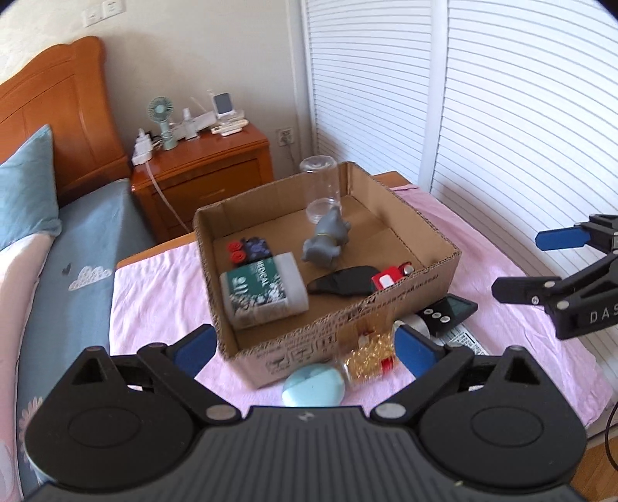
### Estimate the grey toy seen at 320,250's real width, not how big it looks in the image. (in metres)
0.039m

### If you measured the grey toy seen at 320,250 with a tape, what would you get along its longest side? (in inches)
2.8in

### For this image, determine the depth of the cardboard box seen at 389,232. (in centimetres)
38.0cm

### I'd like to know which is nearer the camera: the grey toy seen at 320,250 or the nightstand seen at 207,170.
the grey toy

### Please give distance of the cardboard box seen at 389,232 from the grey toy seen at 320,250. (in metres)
0.117m

